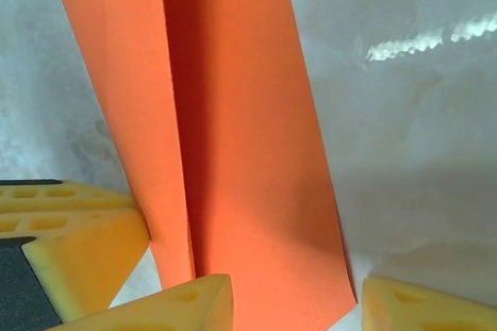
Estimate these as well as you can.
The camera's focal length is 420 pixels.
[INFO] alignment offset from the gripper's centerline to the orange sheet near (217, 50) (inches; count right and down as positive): [-0.8, -1.9]
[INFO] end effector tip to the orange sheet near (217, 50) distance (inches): 2.3
